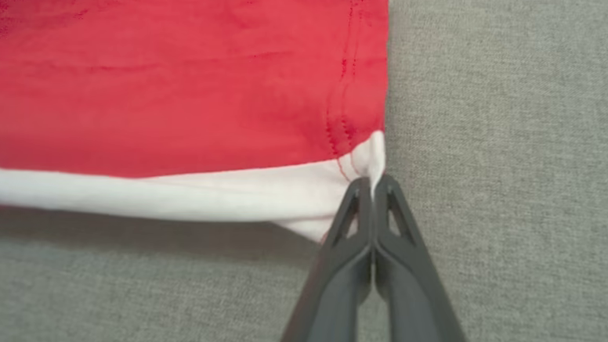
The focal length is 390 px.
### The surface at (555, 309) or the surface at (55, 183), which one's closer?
the surface at (555, 309)

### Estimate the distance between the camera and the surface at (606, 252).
about 11.4 centimetres

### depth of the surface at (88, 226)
about 15.9 centimetres

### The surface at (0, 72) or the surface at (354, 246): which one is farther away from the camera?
the surface at (0, 72)

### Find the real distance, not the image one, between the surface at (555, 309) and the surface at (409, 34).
about 13.3 centimetres

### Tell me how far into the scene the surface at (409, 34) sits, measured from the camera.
about 18.0 centimetres

